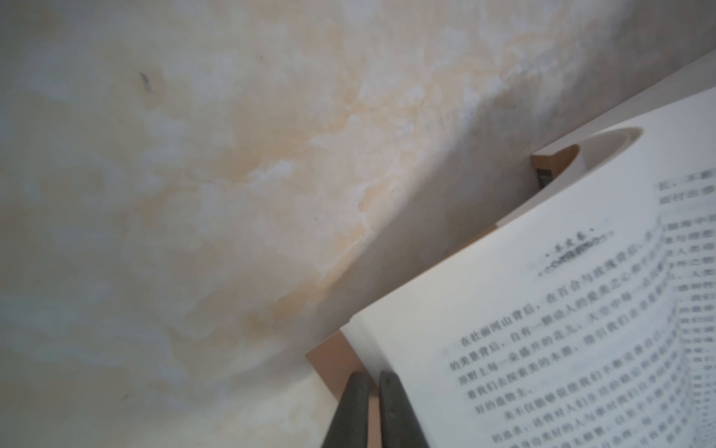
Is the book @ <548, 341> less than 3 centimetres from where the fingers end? No
